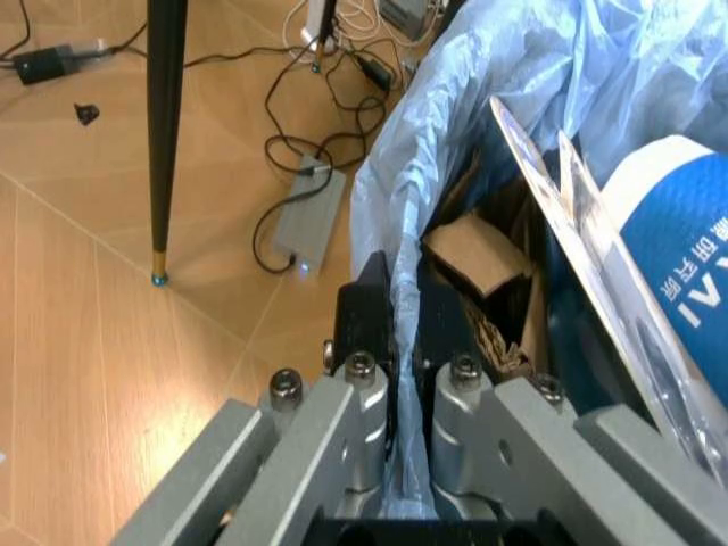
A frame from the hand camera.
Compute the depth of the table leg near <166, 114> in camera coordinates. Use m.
0.543
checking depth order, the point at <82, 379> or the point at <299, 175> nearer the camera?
point at <82, 379>
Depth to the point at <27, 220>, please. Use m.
0.806
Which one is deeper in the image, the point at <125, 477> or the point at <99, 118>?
point at <99, 118>
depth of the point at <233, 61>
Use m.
1.175
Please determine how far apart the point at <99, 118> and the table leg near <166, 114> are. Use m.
0.585
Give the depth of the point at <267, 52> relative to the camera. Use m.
1.236
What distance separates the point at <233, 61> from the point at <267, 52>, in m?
0.122
